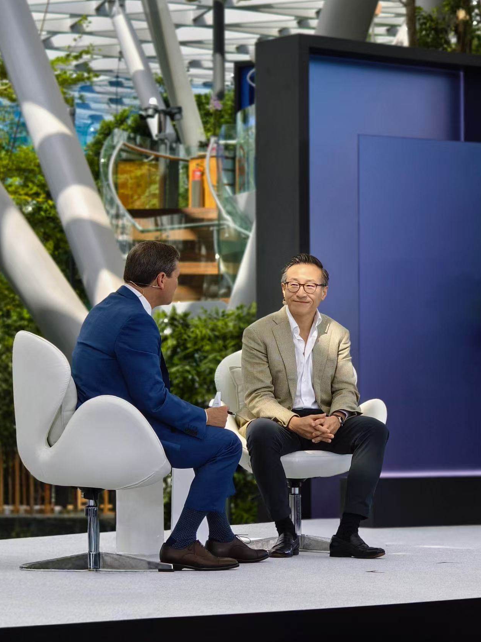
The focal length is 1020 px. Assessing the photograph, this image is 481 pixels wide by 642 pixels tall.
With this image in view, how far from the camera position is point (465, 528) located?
5652mm

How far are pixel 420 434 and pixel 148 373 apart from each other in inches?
109

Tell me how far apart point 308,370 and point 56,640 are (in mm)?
2156

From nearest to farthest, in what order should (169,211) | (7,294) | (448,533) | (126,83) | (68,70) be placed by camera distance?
(448,533) → (169,211) → (7,294) → (68,70) → (126,83)

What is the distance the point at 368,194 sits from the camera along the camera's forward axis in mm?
5955

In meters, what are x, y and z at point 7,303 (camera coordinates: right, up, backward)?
(-4.30, 0.33, -18.88)

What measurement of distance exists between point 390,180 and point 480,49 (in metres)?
2.72

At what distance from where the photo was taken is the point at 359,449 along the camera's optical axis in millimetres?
4149

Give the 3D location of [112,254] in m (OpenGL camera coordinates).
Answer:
(-1.12, 0.58, -8.93)

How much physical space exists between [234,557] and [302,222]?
2444 mm

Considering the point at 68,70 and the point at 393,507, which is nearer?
the point at 393,507

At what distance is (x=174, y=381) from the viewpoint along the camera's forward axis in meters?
7.39

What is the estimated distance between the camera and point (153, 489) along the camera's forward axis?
437 cm

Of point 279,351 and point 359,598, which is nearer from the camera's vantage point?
point 359,598

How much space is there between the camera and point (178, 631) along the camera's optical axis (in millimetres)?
2566

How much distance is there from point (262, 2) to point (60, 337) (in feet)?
65.1

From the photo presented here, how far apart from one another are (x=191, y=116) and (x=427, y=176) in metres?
16.7

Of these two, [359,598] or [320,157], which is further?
[320,157]

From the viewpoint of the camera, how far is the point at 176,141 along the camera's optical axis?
20340mm

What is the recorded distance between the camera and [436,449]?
595cm

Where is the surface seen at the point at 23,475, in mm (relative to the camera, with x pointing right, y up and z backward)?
(-2997, -2126, -14101)

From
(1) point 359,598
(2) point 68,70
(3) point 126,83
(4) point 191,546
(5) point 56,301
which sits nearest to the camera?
(1) point 359,598

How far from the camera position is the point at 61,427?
143 inches
